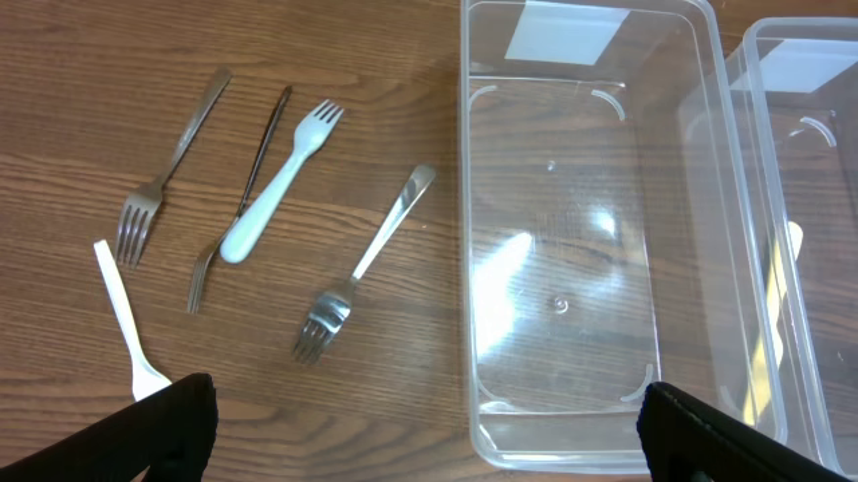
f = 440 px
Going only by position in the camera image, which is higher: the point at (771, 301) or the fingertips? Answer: the point at (771, 301)
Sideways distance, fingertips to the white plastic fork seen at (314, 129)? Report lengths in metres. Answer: 0.097 to the left
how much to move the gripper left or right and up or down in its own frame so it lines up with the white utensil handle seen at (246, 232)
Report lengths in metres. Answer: 0.144 to the left, then 0.071 down
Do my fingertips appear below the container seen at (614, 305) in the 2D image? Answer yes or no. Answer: yes
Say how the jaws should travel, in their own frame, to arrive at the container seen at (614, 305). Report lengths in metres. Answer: 0.152 to the right, then 0.133 down, then 0.228 forward
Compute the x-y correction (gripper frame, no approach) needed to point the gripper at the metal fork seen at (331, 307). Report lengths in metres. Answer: 0.076 to the left, then 0.121 down
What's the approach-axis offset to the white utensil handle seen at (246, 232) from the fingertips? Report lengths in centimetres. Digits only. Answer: 23.8
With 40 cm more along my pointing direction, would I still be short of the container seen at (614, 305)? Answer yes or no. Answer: no
